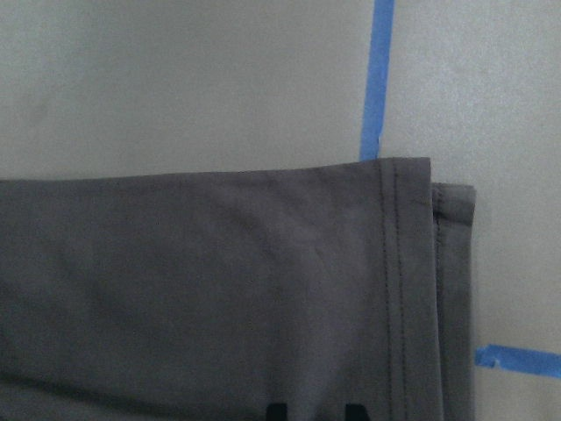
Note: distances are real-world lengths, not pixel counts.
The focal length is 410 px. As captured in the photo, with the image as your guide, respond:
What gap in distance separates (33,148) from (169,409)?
0.152 m

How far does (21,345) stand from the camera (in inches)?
7.70

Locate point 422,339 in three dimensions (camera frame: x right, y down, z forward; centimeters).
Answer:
(6.2, 5.7, 17.6)

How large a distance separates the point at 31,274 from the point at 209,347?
0.098m

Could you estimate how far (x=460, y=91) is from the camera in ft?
0.657

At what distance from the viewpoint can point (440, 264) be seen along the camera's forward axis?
0.608 feet

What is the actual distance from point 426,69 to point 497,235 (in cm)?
8.8

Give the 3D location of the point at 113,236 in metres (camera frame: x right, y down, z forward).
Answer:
(-0.084, 0.014, 0.202)

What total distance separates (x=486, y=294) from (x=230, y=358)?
11.9cm

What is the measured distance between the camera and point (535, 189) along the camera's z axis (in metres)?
0.188

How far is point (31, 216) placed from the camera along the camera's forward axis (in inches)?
8.17

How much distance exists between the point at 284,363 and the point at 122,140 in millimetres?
139

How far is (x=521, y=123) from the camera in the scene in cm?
19.5

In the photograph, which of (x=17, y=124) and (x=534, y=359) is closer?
(x=534, y=359)

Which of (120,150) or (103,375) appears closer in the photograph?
(103,375)

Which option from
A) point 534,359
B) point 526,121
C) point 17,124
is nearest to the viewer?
point 534,359

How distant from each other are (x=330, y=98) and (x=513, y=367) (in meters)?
0.149

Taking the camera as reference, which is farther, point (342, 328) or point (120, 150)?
point (120, 150)

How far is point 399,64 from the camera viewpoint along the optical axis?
20.6 centimetres

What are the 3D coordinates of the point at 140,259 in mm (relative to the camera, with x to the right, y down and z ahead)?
(-69, 24, 199)

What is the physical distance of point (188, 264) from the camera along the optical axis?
0.643 feet

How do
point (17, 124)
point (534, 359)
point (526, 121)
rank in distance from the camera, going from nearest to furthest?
1. point (534, 359)
2. point (526, 121)
3. point (17, 124)

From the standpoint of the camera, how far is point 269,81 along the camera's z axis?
0.211 meters
